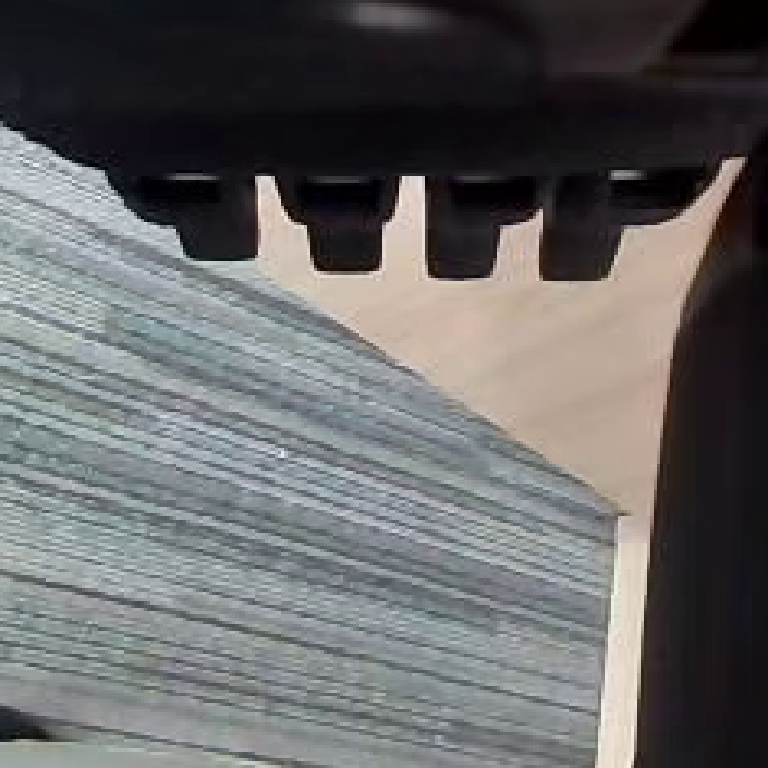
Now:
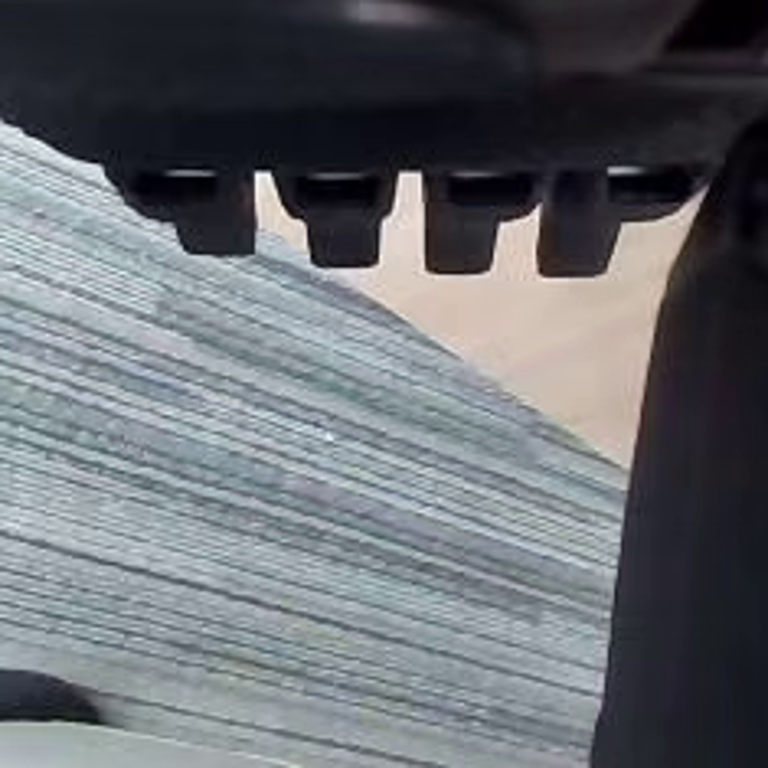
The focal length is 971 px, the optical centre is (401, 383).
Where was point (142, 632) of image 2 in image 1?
[97, 656]
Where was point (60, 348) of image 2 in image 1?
[6, 368]
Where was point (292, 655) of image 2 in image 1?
[252, 674]
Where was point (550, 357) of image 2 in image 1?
[501, 365]
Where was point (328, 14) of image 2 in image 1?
on the gripper
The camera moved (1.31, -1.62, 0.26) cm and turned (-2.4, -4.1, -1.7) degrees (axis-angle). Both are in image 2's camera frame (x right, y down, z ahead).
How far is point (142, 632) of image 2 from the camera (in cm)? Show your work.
Same point in image 1: (97, 656)
Lens distortion: small
Without the rotation = (97, 656) rotated by (2.4, 4.1, 1.7) degrees = (167, 600)
Disparity in y = 600 - 632 = -32 px
Pixels from centre = 600 - 383 = 217 px
Depth = (focal length · move down - pixels from centre · move ahead) / disparity = (971 · (-1.62) - 217 · 0.26) / (-32) = (-1573.02 - 56.42) / (-32) = -1629.44 / (-32) = 50.9 cm
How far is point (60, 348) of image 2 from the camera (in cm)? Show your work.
Same point in image 1: (6, 368)
Lens distortion: small
Without the rotation = (6, 368) rotated by (2.4, 4.1, 1.7) degrees = (85, 318)
Disparity in y = 318 - 348 = -30 px
Pixels from centre = 318 - 383 = -65 px
Depth = (focal length · move down - pixels from centre · move ahead) / disparity = (971 · (-1.62) - (-65) · 0.26) / (-30) = (-1573.02 - (-16.9)) / (-30) = -1556.12 / (-30) = 51.9 cm
